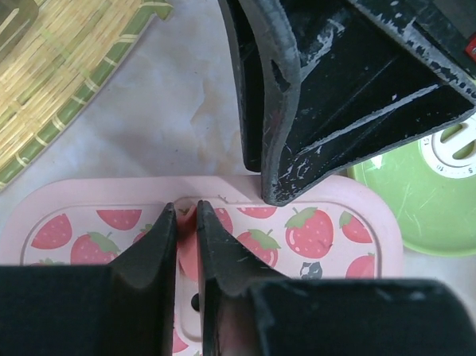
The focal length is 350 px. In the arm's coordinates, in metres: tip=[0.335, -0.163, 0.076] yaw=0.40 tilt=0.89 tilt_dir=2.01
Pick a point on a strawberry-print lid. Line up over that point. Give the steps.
Strawberry-print lid: at (316, 233)
Going straight down, the gripper lands at: (193, 200)
Offset right in the image ≈ 0.058 m
Offset up in the image ≈ -0.012 m
Image right, in the arm's axes = (cos(yaw), sin(yaw)) = (cos(0.40), sin(0.40)) = (0.921, 0.389)
Image up, in the arm's axes = (-sin(yaw), cos(yaw)) = (-0.389, 0.921)
Move = offset right · image right + offset up · image up = 0.058 · (0.921, 0.389) + (-0.012) · (-0.389, 0.921) = (0.058, 0.012) m
Goal = tip + move = (0.335, -0.163) + (0.058, 0.012) = (0.393, -0.151) m
Distance to move = √(0.058² + 0.012²) = 0.059 m
Lined up already (within 0.02 m)? 0.059 ≥ 0.02, so no
